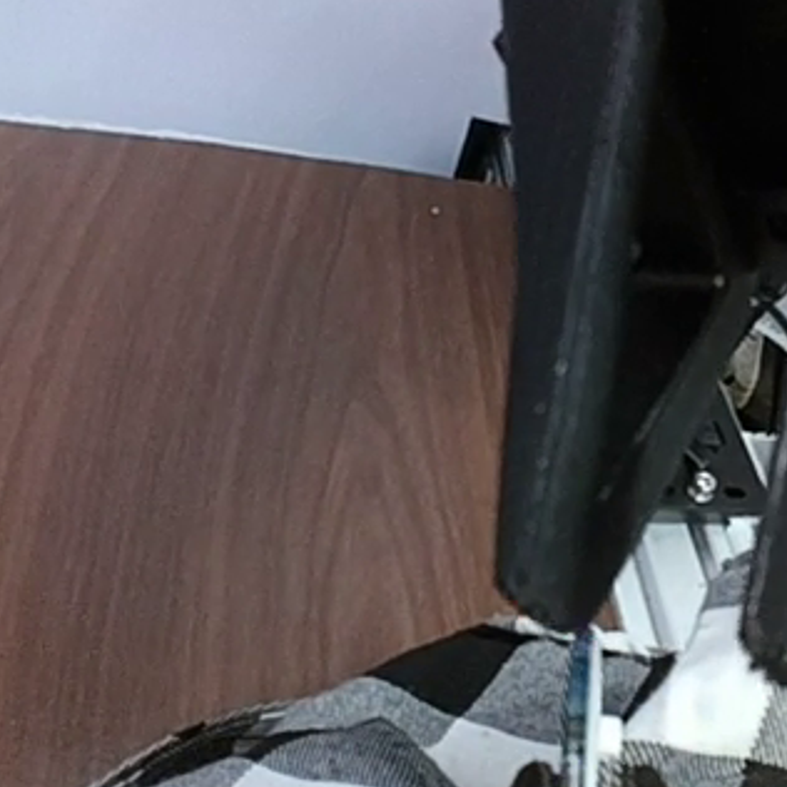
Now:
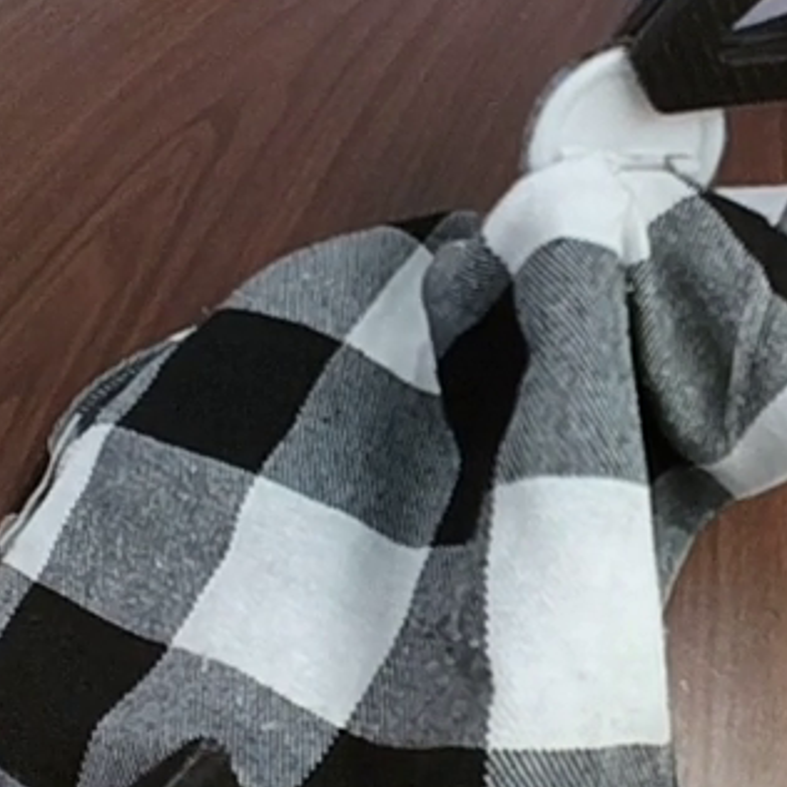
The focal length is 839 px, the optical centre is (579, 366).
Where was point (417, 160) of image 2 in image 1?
[88, 457]
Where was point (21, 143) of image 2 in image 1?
out of view
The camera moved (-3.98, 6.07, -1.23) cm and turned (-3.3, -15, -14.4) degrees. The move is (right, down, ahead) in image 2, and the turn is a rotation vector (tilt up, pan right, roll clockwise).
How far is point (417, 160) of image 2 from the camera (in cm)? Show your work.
In image 1: (88, 457)
Lens distortion: too large to triangulate
Depth by eye ≈ 31.6 cm
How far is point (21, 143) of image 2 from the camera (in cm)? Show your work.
In image 1: out of view, so can't triangulate
Depth by eye ≈ 26.0 cm
